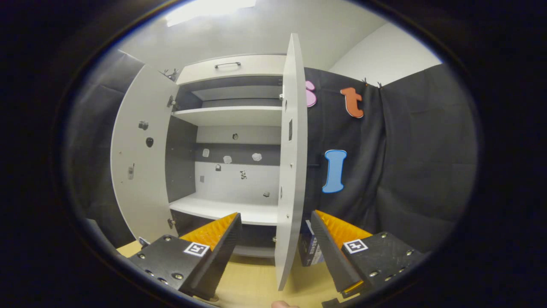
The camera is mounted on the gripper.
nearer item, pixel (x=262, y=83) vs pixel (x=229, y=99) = pixel (x=262, y=83)
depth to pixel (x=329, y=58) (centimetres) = 139.0
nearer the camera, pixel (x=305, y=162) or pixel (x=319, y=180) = pixel (x=305, y=162)
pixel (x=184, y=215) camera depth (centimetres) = 55.7
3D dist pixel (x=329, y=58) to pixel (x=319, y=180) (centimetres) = 192.8
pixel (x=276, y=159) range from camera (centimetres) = 78.6
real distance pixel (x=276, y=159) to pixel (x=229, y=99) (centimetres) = 49.6
